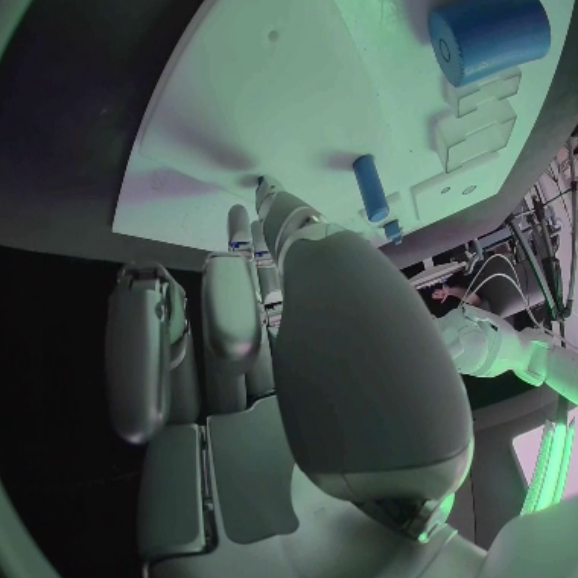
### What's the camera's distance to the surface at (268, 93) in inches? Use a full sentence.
Judging by eye, the surface at (268, 93) is 3.4 inches from the camera.

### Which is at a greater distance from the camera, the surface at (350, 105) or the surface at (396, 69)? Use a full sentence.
Between the surface at (350, 105) and the surface at (396, 69), the one lying at greater depth is the surface at (350, 105).

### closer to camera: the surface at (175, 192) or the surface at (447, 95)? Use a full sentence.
Of the surface at (175, 192) and the surface at (447, 95), the shallower in depth is the surface at (447, 95).

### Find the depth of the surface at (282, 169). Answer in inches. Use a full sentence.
Relative to the camera, the surface at (282, 169) sits at a depth of 5.6 inches.

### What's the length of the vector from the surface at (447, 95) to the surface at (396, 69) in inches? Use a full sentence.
The real-world distance between the surface at (447, 95) and the surface at (396, 69) is approximately 1.9 inches.

